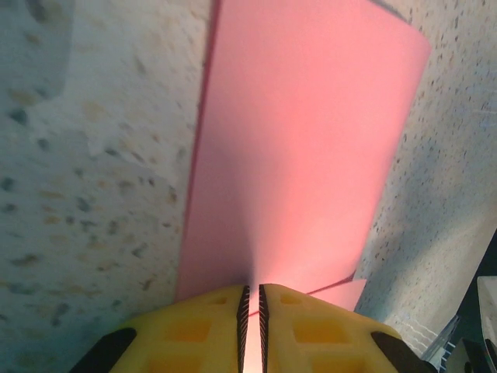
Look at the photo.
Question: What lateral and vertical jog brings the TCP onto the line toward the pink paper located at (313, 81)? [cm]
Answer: 1.6 centimeters right, 6.1 centimeters up

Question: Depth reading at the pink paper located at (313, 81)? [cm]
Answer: 8.2 centimeters

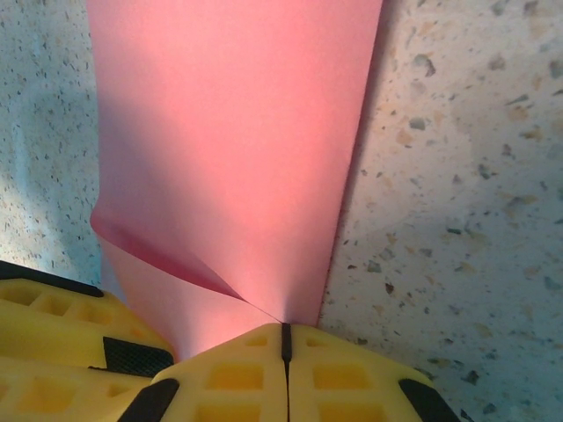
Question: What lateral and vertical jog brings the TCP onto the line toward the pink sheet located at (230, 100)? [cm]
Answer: 1.5 centimeters left, 5.9 centimeters up

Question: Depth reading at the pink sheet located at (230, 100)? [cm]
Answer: 8.7 centimeters

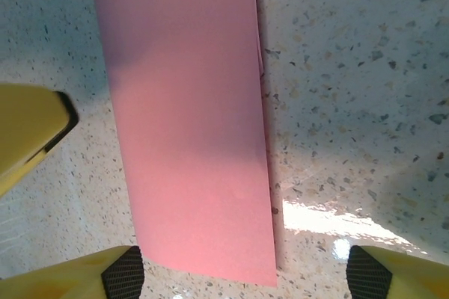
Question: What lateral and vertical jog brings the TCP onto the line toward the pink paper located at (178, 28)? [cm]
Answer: 3.0 centimeters left, 6.4 centimeters up

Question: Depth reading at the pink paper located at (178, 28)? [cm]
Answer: 13.4 centimeters

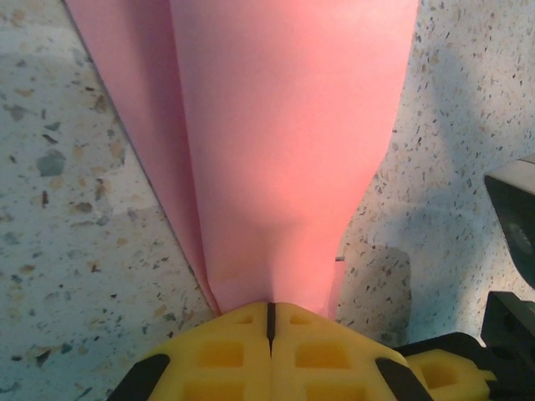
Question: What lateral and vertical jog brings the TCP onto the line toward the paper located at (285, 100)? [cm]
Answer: 0.3 centimeters right, 5.9 centimeters up

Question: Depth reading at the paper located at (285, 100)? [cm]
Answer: 7.8 centimeters

